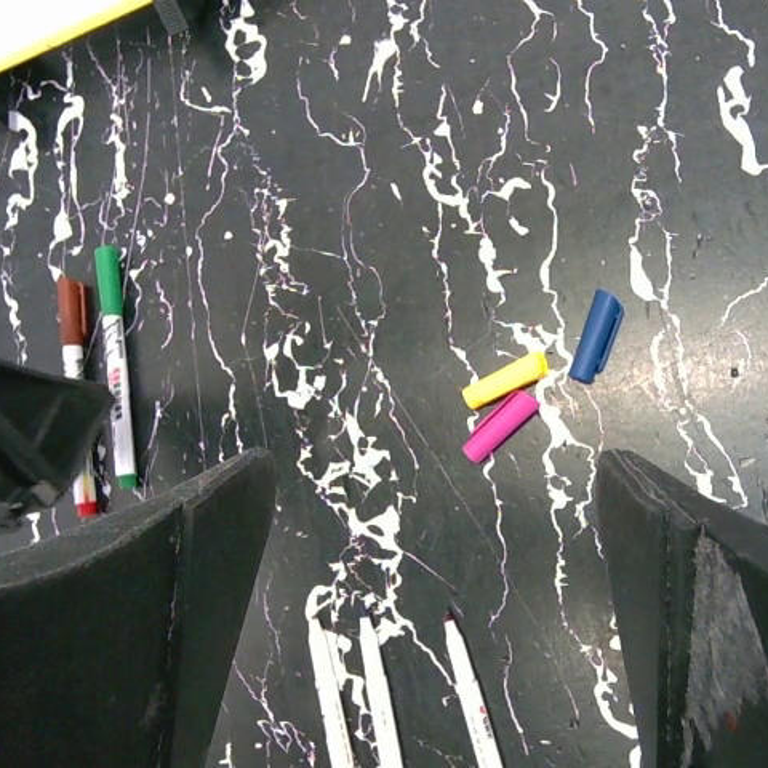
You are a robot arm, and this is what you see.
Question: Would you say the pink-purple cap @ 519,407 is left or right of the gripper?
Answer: right

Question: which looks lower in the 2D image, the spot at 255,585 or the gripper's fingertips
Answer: the spot at 255,585

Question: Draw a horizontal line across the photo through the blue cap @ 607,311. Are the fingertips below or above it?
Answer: below

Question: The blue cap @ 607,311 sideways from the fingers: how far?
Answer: right: 73 mm

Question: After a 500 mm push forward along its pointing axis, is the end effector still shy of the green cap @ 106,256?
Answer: no

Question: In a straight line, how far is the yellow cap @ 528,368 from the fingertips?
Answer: 150 mm

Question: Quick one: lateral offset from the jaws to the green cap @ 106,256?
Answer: left: 199 mm

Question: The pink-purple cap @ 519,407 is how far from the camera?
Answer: 291 mm

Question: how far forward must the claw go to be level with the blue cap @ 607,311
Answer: 125 mm

